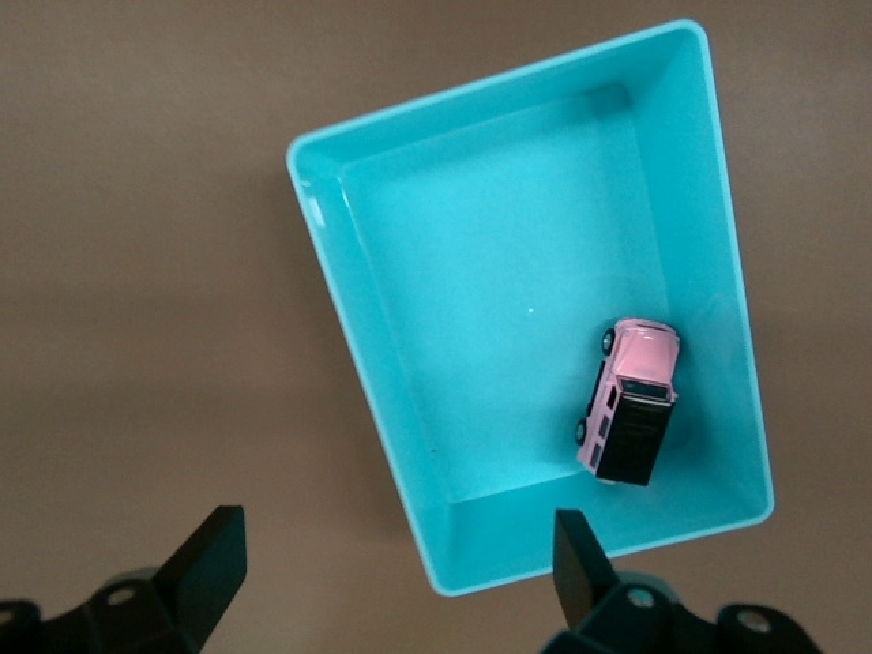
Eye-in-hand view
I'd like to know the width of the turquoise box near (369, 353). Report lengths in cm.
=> ~24.1 cm
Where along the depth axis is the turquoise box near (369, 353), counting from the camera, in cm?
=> ~35.3 cm
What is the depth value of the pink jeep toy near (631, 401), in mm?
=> ~382 mm
